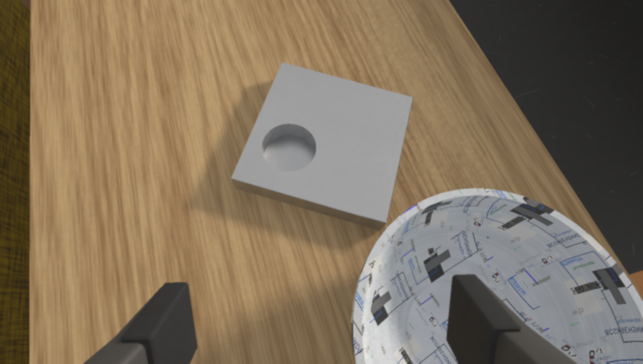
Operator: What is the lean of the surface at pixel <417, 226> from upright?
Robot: 22 degrees.
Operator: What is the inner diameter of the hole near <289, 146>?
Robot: 4.0 cm.
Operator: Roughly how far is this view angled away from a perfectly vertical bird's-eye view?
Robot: 24 degrees.
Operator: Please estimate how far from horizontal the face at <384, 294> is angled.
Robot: 47 degrees.
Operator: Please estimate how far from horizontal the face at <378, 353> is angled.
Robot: 50 degrees.
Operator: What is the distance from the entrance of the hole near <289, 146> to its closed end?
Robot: 1.6 cm.
